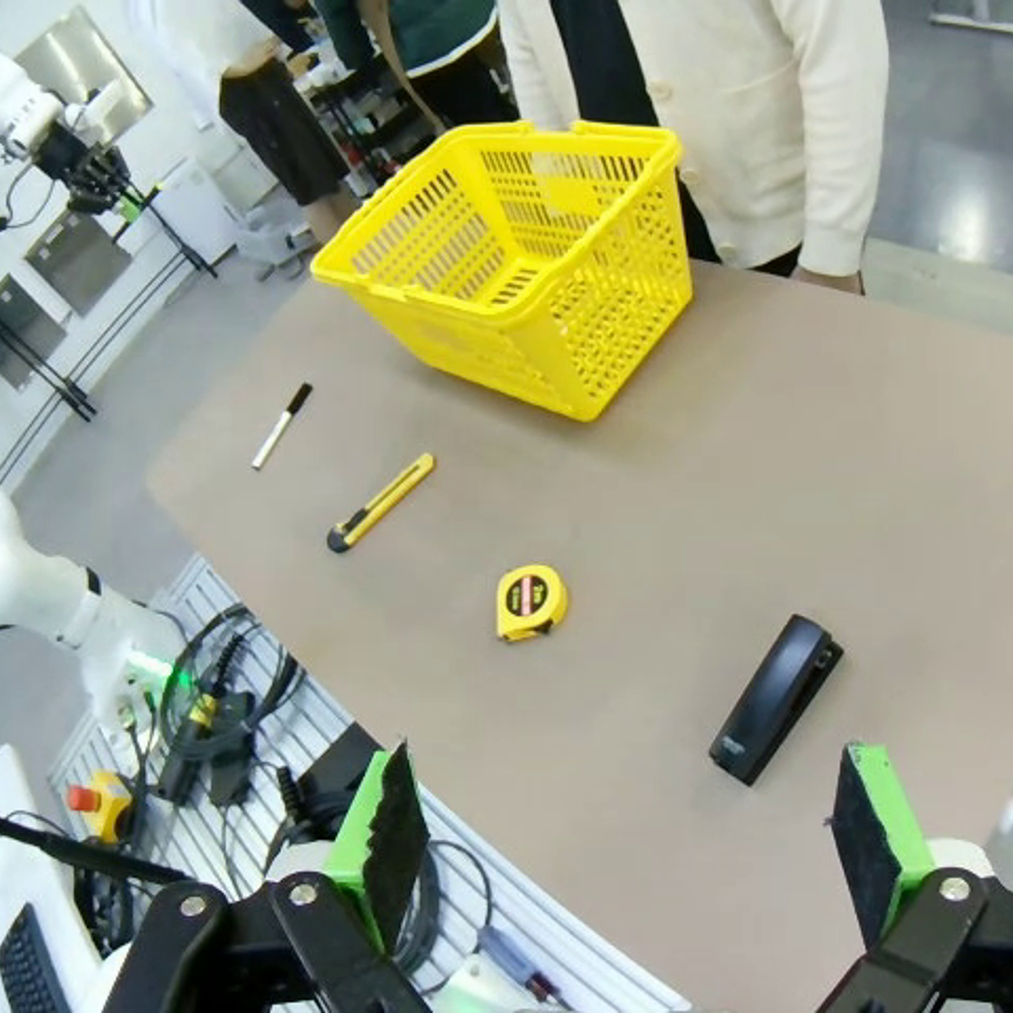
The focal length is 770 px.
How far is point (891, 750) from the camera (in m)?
0.482
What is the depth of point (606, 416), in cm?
73.5
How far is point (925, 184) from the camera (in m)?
2.116
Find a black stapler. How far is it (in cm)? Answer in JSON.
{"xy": [773, 699], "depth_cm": 48.8}
